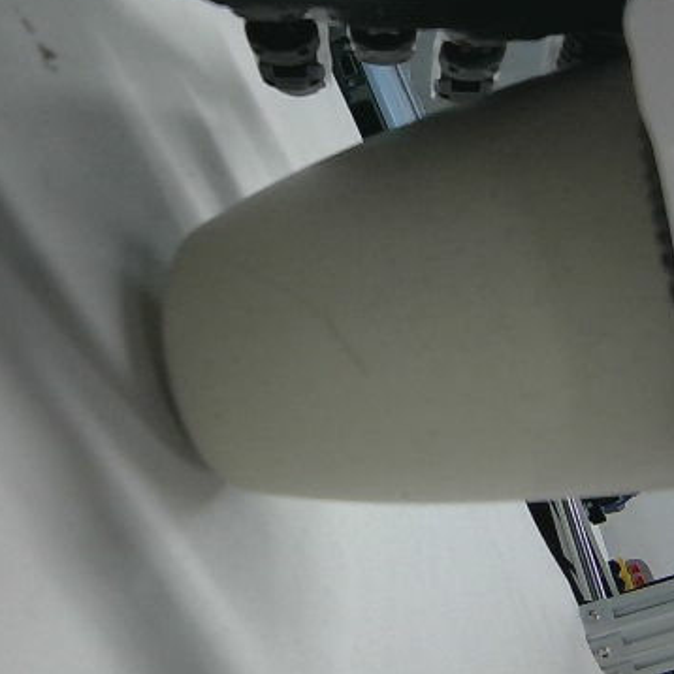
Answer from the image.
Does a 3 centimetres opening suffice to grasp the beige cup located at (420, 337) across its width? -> no
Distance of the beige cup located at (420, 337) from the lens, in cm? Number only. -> 11.3
